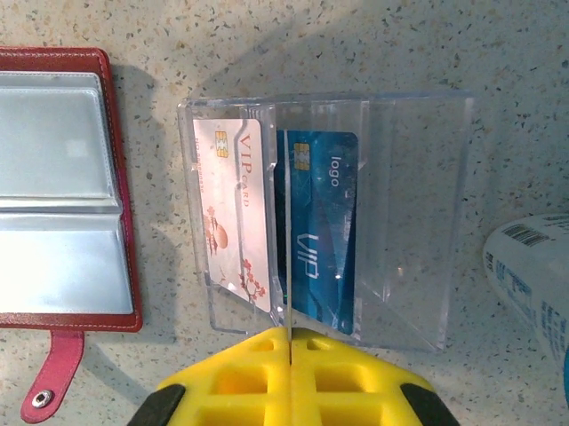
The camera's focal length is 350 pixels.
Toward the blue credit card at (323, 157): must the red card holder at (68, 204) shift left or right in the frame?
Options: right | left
right
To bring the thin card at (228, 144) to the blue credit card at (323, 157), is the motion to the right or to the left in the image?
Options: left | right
right
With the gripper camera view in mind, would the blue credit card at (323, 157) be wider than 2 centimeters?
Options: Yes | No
Yes
